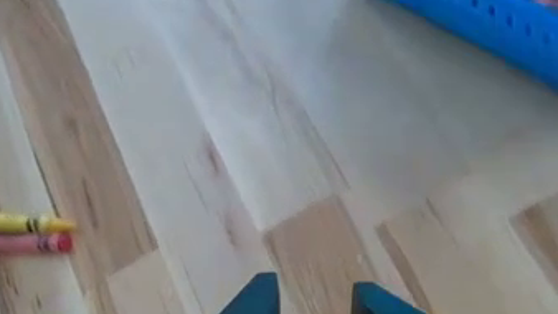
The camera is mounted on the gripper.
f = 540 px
Q1. How far does the point at (472, 185) lie from the point of view of this shot?
A1. The depth is 21.4 centimetres.

Q2. Depth reading at the point at (250, 293)?
A2. Roughly 9.4 centimetres from the viewpoint.

Q3. The point at (147, 10) farther than the point at (395, 256) by?
A3. The point at (147, 10) is farther by 7.7 centimetres.

Q4. Determine whether the point at (53, 187) or the point at (474, 103) is closer to the camera.
A4. The point at (474, 103), I think.

Q5. Distance of the point at (435, 106) from the lens?
A5. The depth is 23.0 centimetres.

